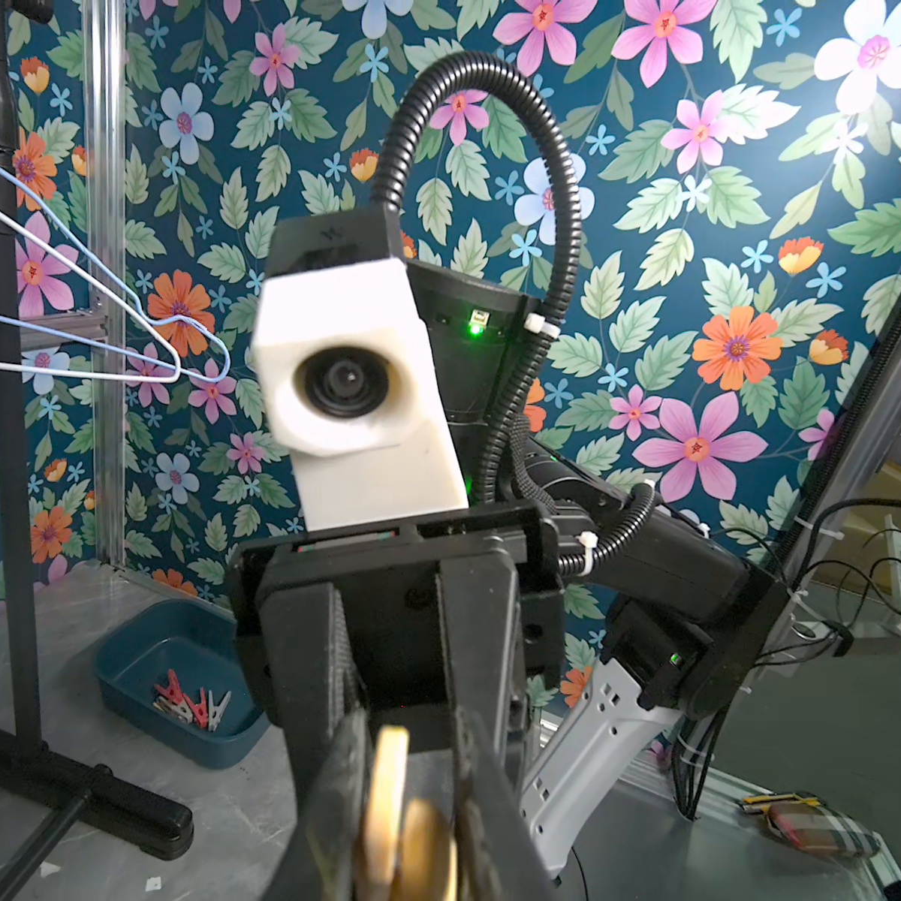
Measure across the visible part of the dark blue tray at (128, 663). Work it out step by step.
Real size ~ 24.2 cm
Opposite edges: (150, 606), (204, 766)
Size in the image = sqrt((204 - 150)**2 + (766 - 606)**2) = 169 px
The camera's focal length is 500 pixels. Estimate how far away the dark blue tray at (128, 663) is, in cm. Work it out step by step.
Depth = focal length * real size / size in the image = 500 * 24.2 / 169 = 71.6 cm
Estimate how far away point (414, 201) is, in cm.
61.5
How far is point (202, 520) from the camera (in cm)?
88.5
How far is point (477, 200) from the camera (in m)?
0.595
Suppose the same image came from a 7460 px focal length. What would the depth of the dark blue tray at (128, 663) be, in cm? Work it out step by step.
Depth = focal length * real size / size in the image = 7460 * 24.2 / 169 = 1068.2 cm
